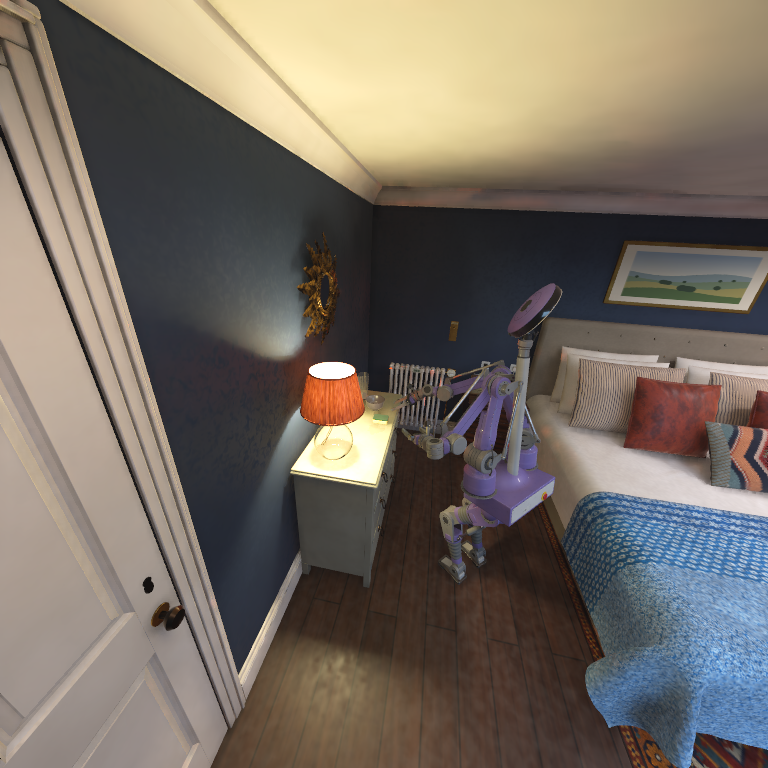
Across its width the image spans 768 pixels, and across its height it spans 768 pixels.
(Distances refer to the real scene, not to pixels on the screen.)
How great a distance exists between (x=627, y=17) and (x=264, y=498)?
174.1cm

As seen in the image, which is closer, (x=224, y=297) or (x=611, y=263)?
(x=224, y=297)

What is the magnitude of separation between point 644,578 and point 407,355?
2250 millimetres

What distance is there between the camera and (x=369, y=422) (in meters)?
1.90

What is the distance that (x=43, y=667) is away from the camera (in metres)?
0.56

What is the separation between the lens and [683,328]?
2427 mm

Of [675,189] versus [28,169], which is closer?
[28,169]

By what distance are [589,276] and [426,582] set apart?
2.62 m

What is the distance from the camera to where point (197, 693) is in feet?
3.30

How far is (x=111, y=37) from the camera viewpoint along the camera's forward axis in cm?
53.9

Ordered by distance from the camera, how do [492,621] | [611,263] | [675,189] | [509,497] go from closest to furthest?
[509,497], [492,621], [675,189], [611,263]

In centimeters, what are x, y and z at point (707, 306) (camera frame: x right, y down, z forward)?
(257.5, -61.7, 238.1)

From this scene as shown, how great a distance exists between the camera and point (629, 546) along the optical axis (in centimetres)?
137.1

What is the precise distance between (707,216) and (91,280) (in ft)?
11.36

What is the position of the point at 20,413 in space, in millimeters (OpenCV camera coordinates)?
(-592, 48, 487)

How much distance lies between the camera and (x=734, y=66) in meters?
0.73

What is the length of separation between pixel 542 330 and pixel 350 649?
102.64 inches

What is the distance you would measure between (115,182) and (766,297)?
388.7cm

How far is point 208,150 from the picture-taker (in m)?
0.78

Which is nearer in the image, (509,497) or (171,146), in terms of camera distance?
(171,146)

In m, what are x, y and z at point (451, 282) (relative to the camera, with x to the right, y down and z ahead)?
(0.602, -0.906, 2.669)

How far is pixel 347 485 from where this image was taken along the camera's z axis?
57.96 inches

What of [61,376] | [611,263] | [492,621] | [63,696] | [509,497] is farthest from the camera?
[611,263]
